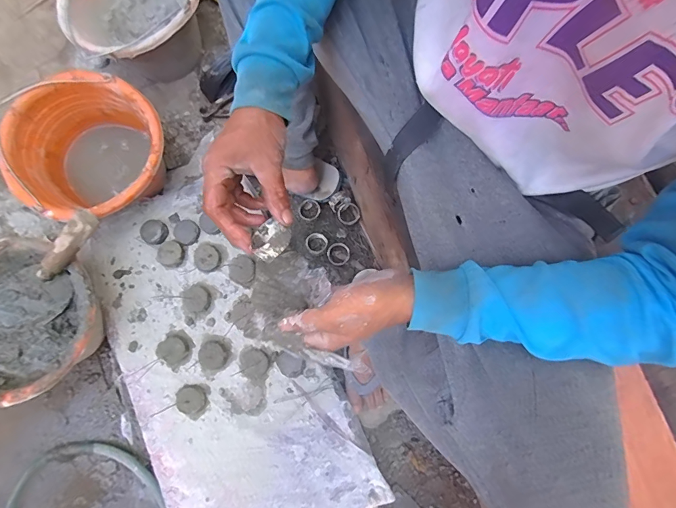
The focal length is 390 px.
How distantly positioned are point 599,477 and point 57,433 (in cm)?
82.8

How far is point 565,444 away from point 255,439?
1.566 ft

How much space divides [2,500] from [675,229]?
102.7cm

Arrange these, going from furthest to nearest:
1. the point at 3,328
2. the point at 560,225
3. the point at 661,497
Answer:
the point at 3,328 > the point at 661,497 > the point at 560,225

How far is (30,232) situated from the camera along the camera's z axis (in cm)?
77.6

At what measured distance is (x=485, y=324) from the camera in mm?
331

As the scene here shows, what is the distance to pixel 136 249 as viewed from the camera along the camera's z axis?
70.3 cm

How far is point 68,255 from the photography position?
1.920 feet

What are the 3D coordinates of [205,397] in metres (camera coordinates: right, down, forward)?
(-0.221, 0.239, 0.654)

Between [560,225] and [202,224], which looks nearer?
[560,225]

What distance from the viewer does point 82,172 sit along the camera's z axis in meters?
0.729

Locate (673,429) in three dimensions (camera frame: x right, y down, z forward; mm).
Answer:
(445, 232, 520)

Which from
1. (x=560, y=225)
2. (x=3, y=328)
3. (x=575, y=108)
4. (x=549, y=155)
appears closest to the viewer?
(x=575, y=108)

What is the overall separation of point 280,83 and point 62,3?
2.014 feet

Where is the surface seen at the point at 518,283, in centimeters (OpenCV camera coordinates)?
(15.5, 2.6, 33.7)

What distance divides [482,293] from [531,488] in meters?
0.158

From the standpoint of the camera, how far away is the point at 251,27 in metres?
0.375

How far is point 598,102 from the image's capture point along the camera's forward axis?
0.947ft

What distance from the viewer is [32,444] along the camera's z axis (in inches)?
27.56

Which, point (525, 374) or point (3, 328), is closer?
point (525, 374)

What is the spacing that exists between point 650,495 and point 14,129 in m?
1.083

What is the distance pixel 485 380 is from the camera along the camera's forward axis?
1.167 feet

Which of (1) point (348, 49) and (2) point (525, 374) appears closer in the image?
(2) point (525, 374)
